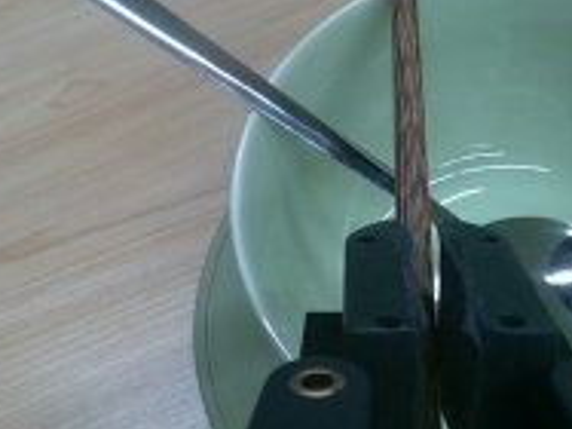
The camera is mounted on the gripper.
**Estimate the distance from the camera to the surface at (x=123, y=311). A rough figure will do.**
204mm

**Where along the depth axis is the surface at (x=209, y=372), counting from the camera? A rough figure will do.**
187mm

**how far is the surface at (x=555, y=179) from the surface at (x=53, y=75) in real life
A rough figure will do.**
186mm

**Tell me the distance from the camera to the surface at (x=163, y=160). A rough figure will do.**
231mm

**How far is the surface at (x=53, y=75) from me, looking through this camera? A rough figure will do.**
262mm

